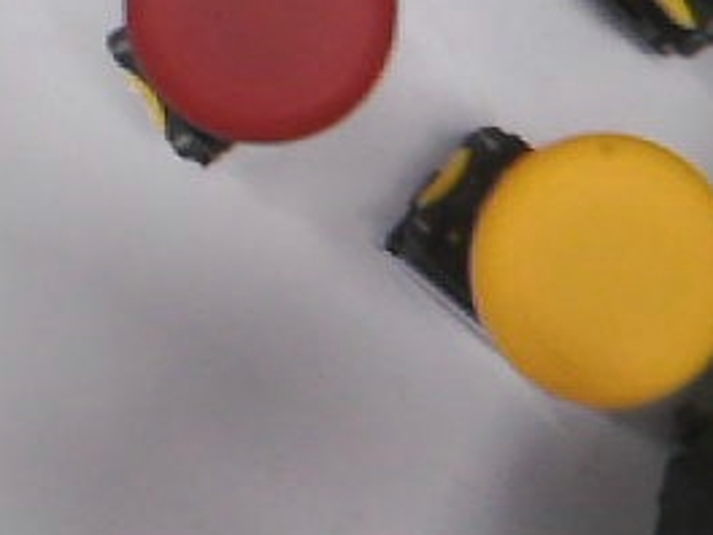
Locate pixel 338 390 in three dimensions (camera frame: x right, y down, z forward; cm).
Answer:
(-0.4, 2.4, 26.2)

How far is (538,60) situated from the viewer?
0.265m

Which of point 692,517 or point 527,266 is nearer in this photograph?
point 692,517

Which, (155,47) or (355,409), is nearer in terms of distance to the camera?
(155,47)

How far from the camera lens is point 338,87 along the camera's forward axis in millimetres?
184

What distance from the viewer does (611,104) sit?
0.876ft

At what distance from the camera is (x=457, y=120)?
0.263 m

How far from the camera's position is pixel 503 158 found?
226 mm

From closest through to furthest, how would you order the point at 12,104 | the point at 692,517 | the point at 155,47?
1. the point at 692,517
2. the point at 155,47
3. the point at 12,104

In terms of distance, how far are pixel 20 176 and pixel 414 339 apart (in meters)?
0.083

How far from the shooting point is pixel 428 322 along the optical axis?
0.264m

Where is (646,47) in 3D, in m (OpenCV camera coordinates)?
(0.058, -0.044, 0.268)

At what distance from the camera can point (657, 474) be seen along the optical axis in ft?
0.889

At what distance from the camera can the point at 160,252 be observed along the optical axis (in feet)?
0.839

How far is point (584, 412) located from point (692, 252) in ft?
0.273

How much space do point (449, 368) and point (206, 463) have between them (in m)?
0.051

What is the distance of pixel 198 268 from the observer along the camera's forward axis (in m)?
0.257

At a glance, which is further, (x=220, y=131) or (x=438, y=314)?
(x=438, y=314)

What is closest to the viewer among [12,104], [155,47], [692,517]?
[692,517]

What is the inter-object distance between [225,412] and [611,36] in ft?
0.351

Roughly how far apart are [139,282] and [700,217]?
4.39 inches

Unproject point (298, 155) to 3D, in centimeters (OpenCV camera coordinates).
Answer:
(-1.1, -2.2, 25.9)

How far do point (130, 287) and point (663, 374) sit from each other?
0.108 metres
